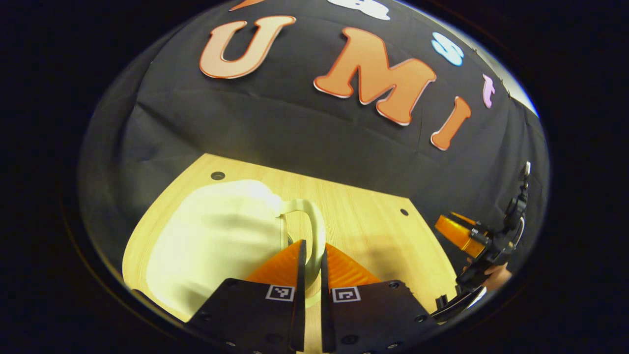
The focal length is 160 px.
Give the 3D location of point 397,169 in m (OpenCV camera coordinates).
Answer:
(0.383, -0.053, 0.664)

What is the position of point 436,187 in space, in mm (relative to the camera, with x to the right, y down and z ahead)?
(748, 54, 760)

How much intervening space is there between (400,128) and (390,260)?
0.557 meters

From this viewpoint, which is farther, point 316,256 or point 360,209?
point 360,209

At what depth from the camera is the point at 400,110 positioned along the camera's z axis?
1.470 ft

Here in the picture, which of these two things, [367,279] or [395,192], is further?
[395,192]

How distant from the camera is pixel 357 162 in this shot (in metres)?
0.641

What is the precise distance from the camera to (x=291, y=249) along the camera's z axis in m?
0.126

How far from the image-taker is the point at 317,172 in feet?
2.245

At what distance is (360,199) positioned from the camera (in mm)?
710

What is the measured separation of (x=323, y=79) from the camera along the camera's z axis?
38.8 cm

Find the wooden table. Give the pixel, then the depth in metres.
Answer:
(363, 221), 0.599 metres

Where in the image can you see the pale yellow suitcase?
(216, 236)

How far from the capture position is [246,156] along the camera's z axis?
1.972 ft

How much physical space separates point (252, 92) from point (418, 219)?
1.009m

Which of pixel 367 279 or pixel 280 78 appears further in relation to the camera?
pixel 280 78

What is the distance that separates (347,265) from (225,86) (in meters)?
0.599

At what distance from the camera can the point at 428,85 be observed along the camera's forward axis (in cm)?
35.2

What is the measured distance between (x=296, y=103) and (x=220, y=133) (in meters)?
0.322
